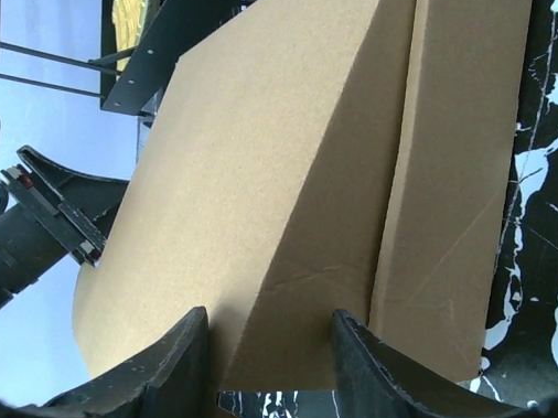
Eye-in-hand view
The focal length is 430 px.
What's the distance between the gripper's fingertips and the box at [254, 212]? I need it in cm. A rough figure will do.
4
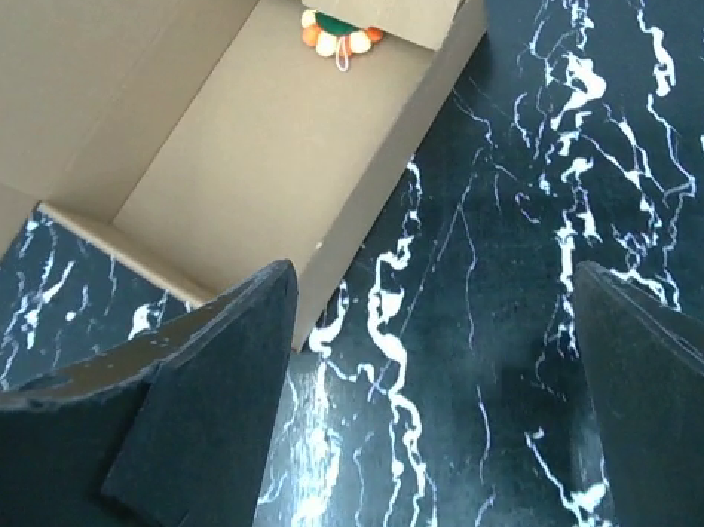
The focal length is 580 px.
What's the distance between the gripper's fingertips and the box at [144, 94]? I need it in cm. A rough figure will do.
32
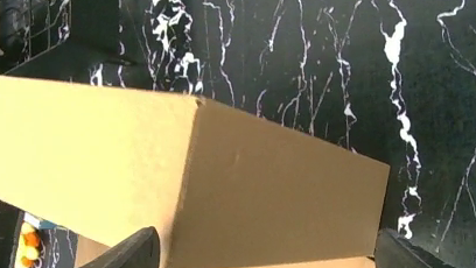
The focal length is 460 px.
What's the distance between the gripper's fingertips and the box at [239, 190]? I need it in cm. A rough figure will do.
3
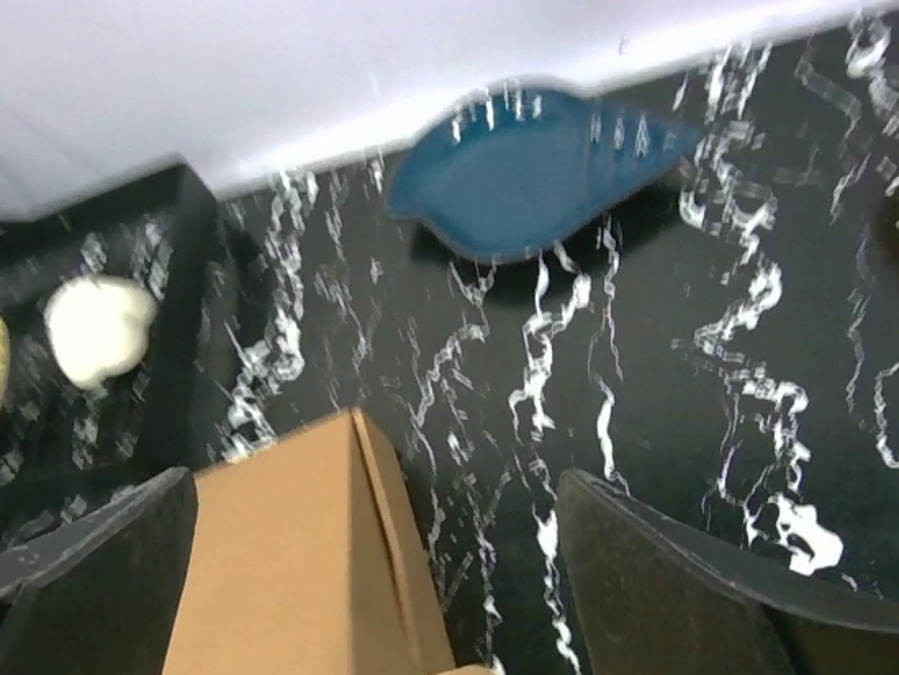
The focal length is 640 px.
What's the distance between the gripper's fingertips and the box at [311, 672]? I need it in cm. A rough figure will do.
13
